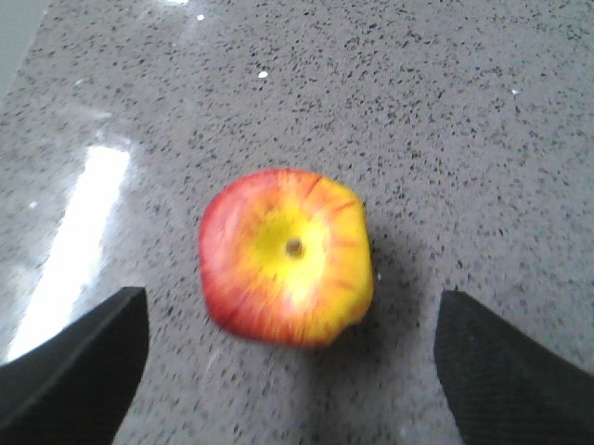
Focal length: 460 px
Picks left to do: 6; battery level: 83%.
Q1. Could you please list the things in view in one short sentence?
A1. A shiny red and yellow apple-like object sits on a speckled grey surface, with two dark gripper fingers at the lower edges.

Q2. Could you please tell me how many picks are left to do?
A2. 6 picks

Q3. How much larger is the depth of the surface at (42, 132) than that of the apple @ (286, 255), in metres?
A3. 0.078

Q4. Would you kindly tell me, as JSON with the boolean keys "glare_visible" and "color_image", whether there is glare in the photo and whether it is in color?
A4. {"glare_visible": true, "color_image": true}

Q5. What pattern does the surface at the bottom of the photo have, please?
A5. Small light speckles on grey

